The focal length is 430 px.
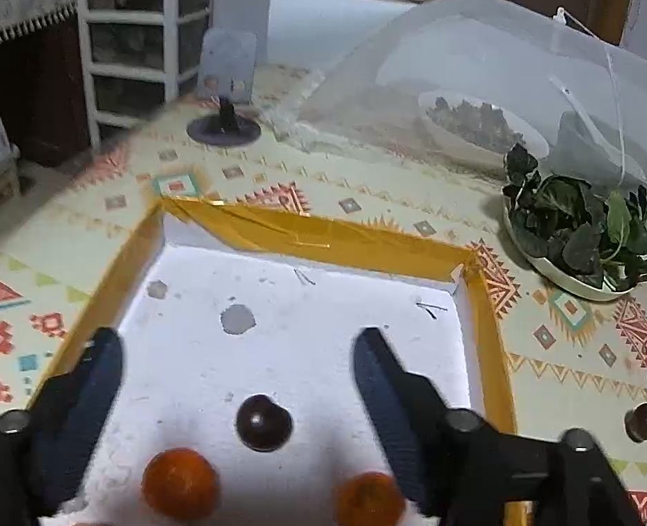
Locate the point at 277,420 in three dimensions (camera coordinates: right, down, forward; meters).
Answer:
(-0.020, 0.079, 0.203)

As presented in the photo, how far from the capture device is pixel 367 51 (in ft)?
1.429

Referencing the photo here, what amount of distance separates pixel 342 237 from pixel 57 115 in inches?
60.42

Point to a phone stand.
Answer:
[227, 112]

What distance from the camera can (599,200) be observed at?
1.133 ft

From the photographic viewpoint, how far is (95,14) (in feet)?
3.645

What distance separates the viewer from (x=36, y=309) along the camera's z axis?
23.7 centimetres

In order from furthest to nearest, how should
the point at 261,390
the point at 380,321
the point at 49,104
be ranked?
the point at 49,104, the point at 380,321, the point at 261,390

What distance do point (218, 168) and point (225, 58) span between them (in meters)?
0.119

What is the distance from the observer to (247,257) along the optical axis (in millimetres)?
305

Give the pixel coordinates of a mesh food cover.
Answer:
[522,85]

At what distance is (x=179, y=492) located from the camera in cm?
15.8

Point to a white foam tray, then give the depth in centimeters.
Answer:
(313,300), 29.0 centimeters

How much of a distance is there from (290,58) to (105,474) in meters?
0.870

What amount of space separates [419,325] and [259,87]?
0.422 m

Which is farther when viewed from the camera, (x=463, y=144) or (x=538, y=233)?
(x=463, y=144)

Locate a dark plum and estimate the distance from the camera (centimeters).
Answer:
(262, 421), 19.8 centimeters

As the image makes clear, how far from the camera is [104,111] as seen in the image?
137.2 centimetres

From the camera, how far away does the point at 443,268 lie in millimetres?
304

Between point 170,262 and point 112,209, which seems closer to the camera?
point 170,262

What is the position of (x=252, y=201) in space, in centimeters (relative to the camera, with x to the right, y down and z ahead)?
(-6.1, -5.3, 36.4)
